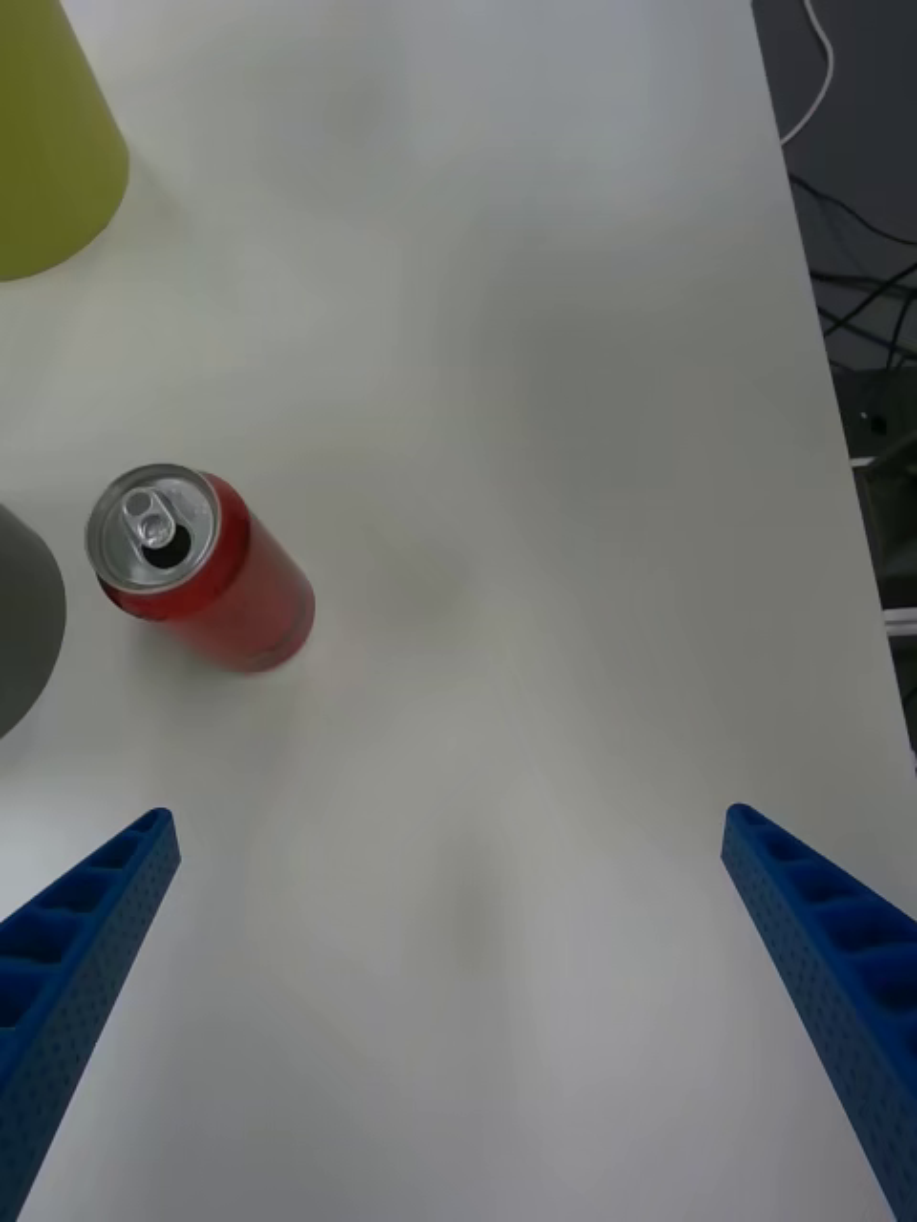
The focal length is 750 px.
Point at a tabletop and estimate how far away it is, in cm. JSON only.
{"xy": [574, 478], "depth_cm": 42.0}
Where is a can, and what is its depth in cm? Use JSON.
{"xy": [201, 573], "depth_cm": 28.5}
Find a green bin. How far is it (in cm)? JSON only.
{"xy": [54, 134], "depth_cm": 43.5}
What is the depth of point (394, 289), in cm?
46.5
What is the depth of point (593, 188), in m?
0.48
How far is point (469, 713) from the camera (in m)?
0.39
